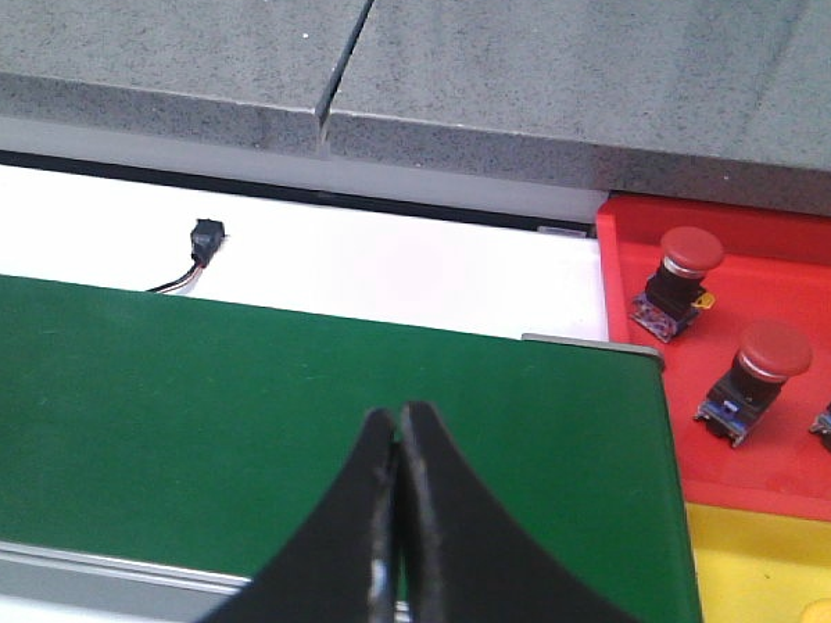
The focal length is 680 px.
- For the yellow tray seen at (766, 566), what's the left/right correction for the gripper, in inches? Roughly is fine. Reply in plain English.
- The arm's lateral step to align the jaws with the yellow tray seen at (766, 566) is 8 in to the right.
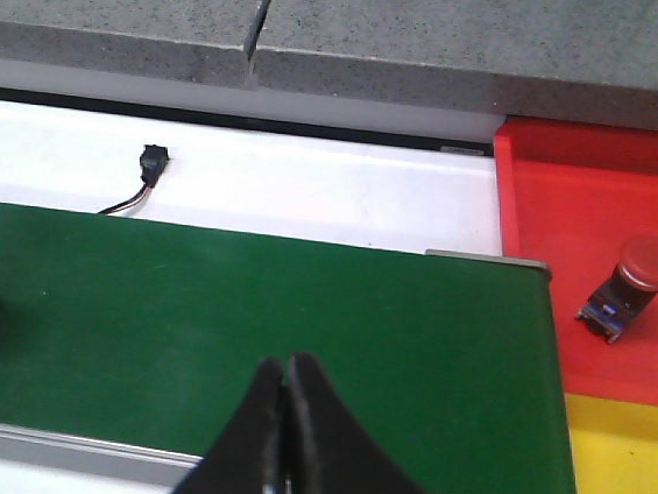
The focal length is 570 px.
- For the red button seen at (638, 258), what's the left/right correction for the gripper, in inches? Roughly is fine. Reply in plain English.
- The arm's lateral step to align the jaws with the red button seen at (638, 258) is 8 in to the right.
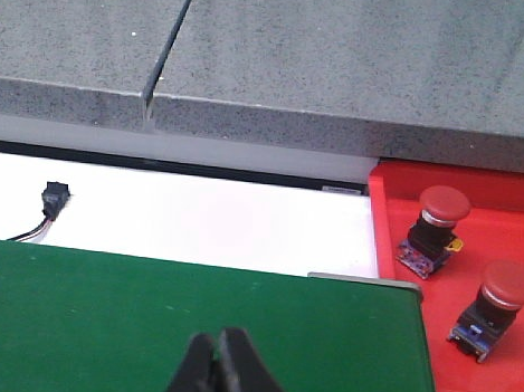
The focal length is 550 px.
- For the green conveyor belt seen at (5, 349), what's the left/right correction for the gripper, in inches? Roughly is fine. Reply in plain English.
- The arm's lateral step to align the jaws with the green conveyor belt seen at (5, 349) is 5 in to the left.
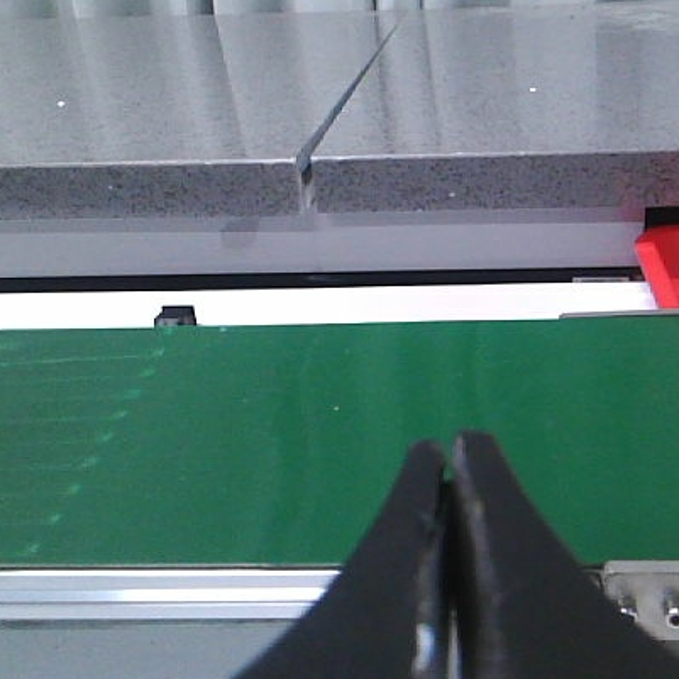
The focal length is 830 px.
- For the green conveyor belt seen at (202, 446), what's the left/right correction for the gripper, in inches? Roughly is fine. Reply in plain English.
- The arm's lateral step to align the jaws with the green conveyor belt seen at (202, 446) is 4 in to the left.
